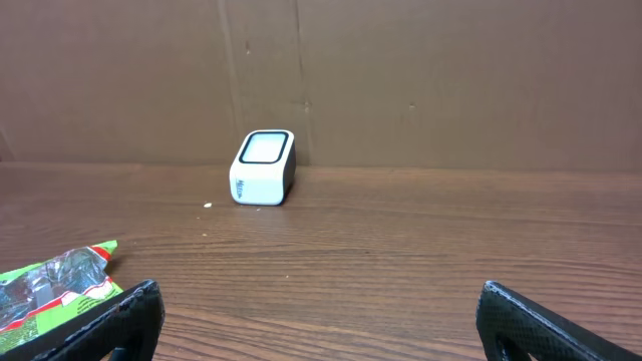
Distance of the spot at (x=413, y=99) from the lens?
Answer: Approximately 57.7 centimeters.
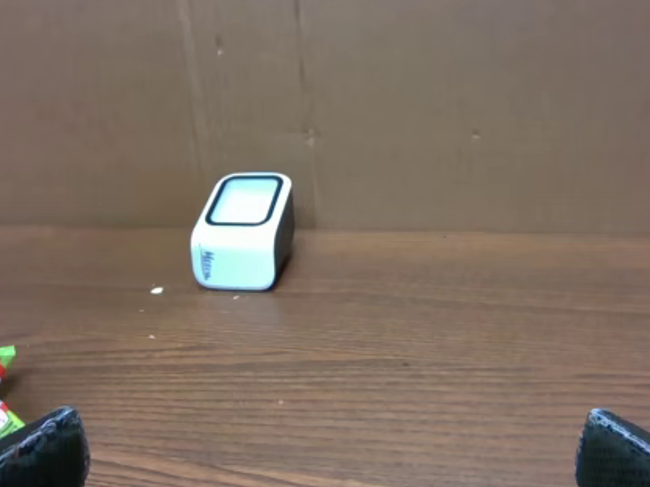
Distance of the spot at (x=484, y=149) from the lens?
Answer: Approximately 58.6 centimeters.
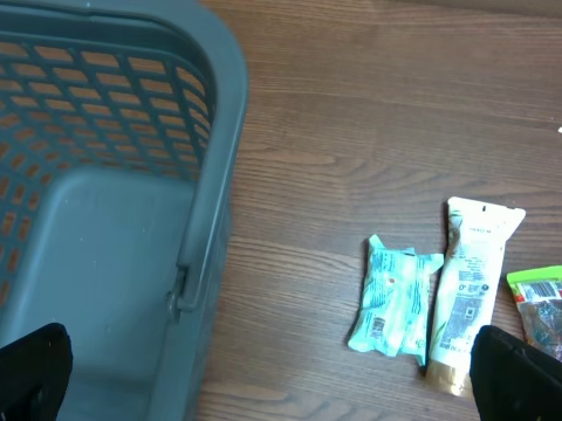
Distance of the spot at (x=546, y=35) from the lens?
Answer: Approximately 52.8 centimeters.
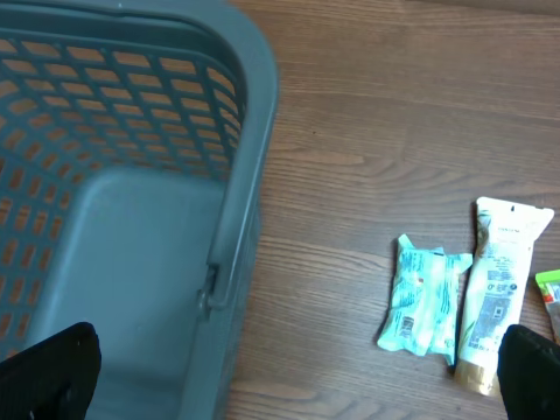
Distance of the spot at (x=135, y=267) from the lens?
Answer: Approximately 44.5 centimeters.
